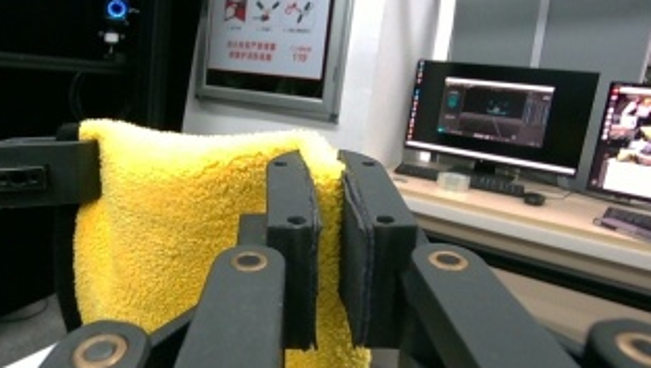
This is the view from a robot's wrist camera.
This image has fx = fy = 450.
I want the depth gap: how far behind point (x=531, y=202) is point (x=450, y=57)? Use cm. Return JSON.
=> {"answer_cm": 55}
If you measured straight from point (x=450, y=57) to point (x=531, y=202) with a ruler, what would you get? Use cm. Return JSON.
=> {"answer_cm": 82}
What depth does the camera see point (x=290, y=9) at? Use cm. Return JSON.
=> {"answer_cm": 153}
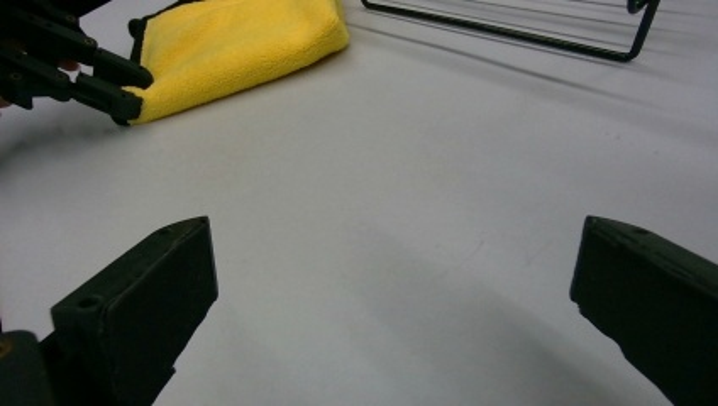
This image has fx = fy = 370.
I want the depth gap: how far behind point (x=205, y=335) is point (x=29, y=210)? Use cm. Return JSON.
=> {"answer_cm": 9}
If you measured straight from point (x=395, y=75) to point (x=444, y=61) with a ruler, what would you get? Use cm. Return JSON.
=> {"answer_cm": 3}
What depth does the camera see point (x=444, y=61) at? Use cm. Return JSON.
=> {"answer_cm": 23}
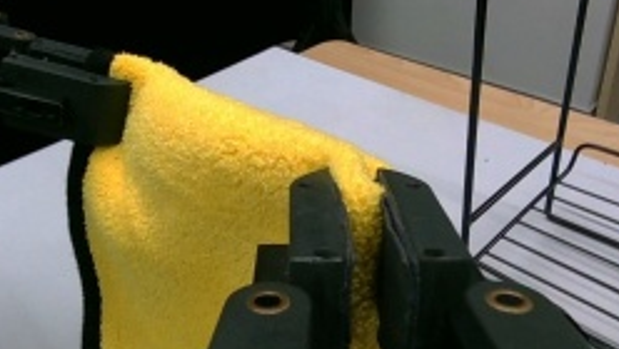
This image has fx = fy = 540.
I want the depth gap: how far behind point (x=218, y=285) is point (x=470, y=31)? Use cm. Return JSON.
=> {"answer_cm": 148}
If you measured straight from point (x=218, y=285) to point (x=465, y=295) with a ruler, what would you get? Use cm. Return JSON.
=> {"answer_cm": 9}
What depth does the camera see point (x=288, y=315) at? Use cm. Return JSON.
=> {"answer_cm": 7}
